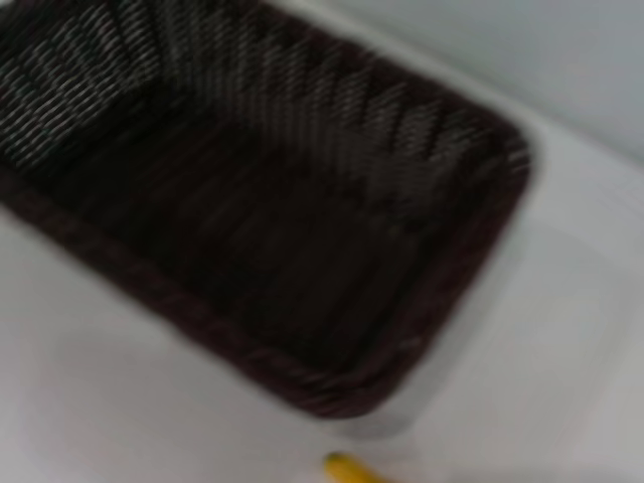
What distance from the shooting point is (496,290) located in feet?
1.610

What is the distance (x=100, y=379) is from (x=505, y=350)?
0.301 metres

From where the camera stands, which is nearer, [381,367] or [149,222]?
[381,367]

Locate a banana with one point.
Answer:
[353, 469]

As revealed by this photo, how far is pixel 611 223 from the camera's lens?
53.2 cm

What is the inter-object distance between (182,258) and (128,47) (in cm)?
19.0

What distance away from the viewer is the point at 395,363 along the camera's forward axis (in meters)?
0.337

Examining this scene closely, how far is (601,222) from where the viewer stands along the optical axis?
0.532m

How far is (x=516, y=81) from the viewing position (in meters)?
0.569

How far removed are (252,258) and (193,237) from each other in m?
0.051

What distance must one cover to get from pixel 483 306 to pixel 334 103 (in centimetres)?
19.7

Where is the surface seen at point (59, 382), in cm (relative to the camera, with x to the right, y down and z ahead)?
(-19.5, 10.2, 44.6)

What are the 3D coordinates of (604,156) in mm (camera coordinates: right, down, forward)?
(257, -81, 575)

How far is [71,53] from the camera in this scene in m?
0.483

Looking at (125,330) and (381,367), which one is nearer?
(381,367)

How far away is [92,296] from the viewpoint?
48.4 centimetres

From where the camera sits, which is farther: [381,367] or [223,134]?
[223,134]

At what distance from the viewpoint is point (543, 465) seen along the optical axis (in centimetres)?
42.0
